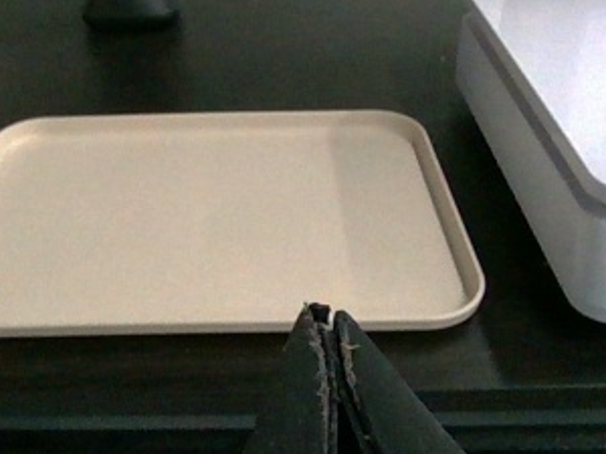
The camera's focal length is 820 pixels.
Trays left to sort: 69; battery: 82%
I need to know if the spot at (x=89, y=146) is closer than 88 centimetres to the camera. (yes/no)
yes
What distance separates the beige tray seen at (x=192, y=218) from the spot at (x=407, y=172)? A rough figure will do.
Estimated: 14 centimetres.
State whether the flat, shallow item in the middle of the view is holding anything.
No, it's empty
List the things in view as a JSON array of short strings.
["beige tray", "white box-like object", "dark object at the top left", "dark gripper fingers", "dark surface"]
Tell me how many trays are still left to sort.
69 trays
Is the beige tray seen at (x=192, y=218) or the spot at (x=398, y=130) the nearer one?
The beige tray seen at (x=192, y=218).
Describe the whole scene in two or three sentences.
An empty beige tray with rounded corners lies on a dark surface, with a white box-like object to its right. The base of a dark object shows at the top left. Two dark, worn gripper fingers reach in from the bottom with their tips close together.
